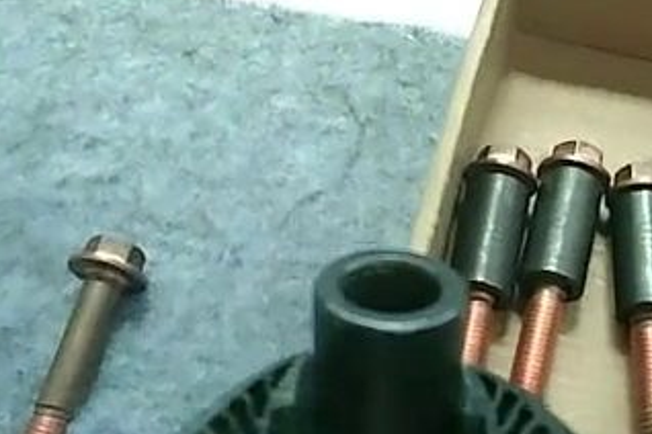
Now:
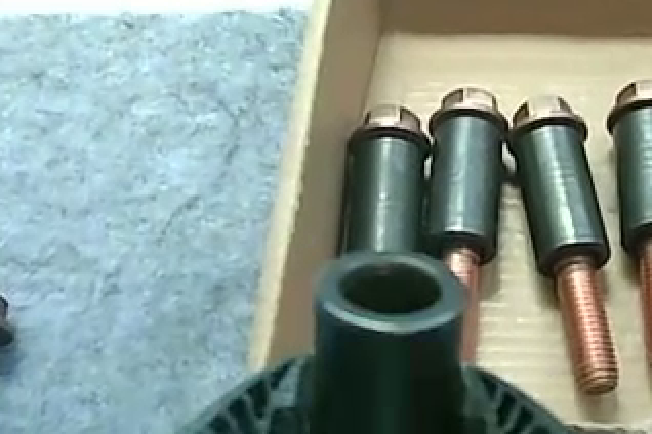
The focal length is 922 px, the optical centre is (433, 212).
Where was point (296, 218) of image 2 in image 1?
[429, 242]
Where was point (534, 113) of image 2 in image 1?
[635, 176]
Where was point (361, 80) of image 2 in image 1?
[483, 113]
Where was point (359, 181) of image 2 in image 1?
[470, 208]
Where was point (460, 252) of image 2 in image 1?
[550, 289]
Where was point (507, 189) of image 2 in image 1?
[598, 237]
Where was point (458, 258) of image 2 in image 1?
[547, 294]
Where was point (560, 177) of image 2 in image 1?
[650, 239]
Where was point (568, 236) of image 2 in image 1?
[649, 294]
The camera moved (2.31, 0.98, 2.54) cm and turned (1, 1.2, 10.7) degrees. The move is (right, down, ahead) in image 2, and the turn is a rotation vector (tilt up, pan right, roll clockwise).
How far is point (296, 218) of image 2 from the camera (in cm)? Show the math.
Same point in image 1: (429, 242)
Lens distortion: small
Corrected for the turn = (429, 242) rotated by (-1, -1.2, -10.7) degrees = (417, 260)
Shift in x = 417 − 296 = 121 px
Pixels from centre = 417 − 433 = -16 px
Depth = (focal length × move right − pixels from centre × move ahead) / shift = (922 × 2.31 − (-16) × 2.54) / 121 = (2129.82 − (-40.64)) / 121 = 2170.46 / 121 = 17.9 cm
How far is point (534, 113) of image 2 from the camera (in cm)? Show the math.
Same point in image 1: (635, 176)
Lens distortion: small
Corrected for the turn = (635, 176) rotated by (-1, -1.2, -10.7) degrees = (606, 157)
Shift in x = 606 − 534 = 72 px
Pixels from centre = 606 − 433 = 173 px
Depth = (focal length × move right − pixels from centre × move ahead) / shift = (922 × 2.31 − 173 × 2.54) / 72 = (2129.82 − 439.42) / 72 = 1690.4 / 72 = 23.5 cm
